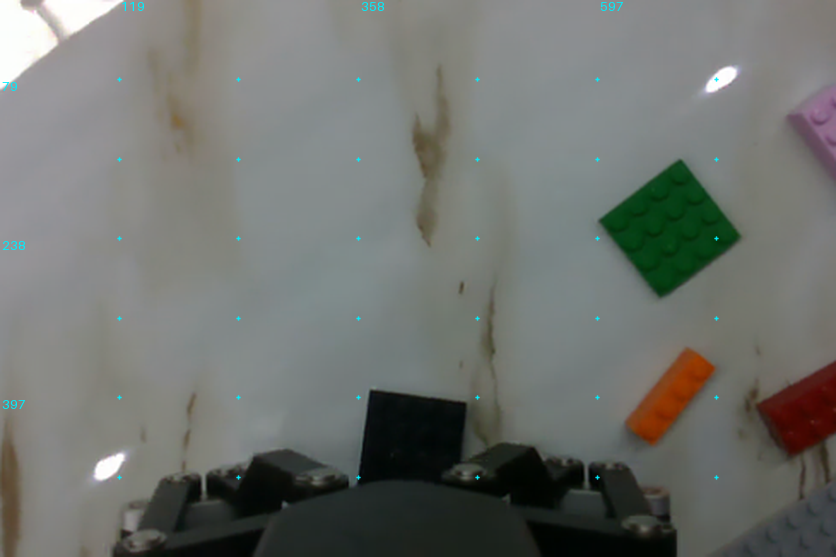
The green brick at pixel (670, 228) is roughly 0.032 m across.
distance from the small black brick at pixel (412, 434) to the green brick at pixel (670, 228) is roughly 0.105 m
